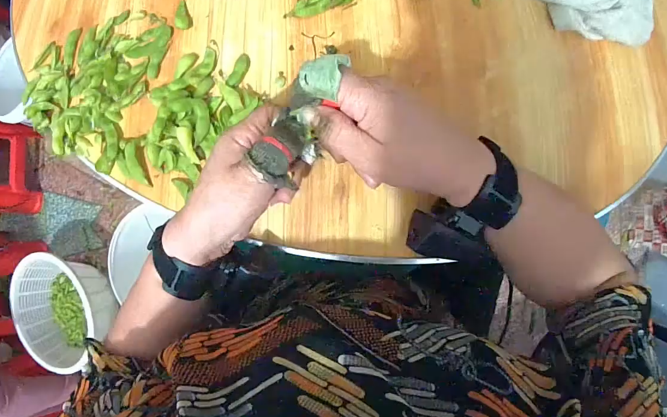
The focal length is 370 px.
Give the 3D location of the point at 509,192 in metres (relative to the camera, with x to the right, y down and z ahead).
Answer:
(0.124, -0.012, 0.238)

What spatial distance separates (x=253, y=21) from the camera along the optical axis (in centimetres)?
32.7

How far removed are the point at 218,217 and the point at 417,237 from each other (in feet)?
0.489

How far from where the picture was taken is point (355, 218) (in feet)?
1.059

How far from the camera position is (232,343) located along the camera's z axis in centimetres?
22.3

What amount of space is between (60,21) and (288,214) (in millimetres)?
401

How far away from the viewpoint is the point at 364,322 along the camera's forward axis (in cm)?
25.8

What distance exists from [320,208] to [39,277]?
1.198m

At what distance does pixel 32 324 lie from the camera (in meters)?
0.909

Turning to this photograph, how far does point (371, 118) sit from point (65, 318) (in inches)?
52.83

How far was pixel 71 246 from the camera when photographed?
1107 mm

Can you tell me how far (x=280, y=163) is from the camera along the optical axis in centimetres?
23.7

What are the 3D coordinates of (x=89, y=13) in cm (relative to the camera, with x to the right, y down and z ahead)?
(-28.9, -25.2, 33.6)

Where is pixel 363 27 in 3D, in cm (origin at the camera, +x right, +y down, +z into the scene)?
(3.5, -17.2, 32.4)

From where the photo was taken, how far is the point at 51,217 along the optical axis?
43.84 inches

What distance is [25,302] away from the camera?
35.87 inches
